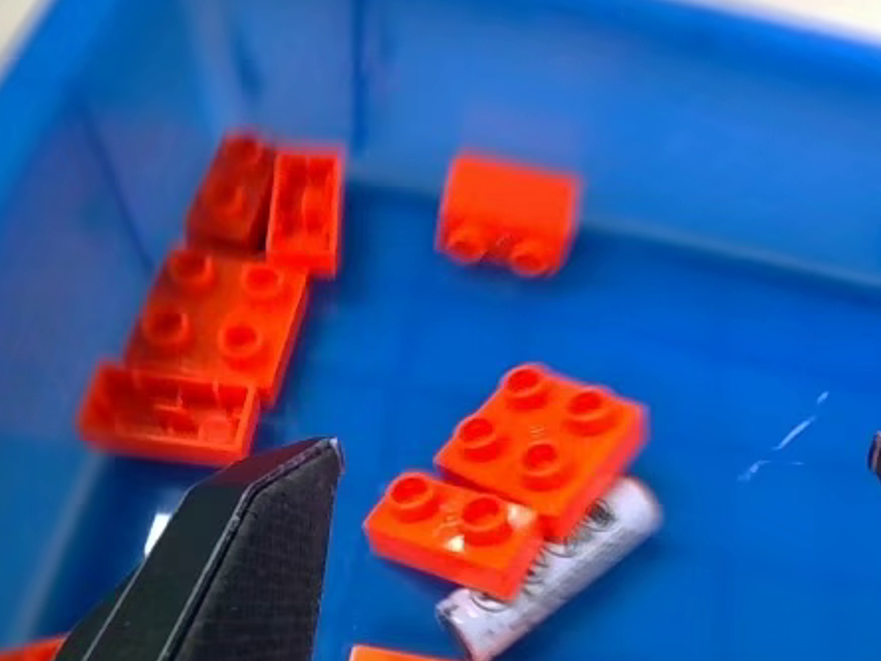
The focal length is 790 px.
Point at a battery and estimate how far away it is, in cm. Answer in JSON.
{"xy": [550, 568], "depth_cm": 15.5}
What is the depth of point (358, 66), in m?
0.179
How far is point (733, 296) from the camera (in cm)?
20.8
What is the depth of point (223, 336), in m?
0.163
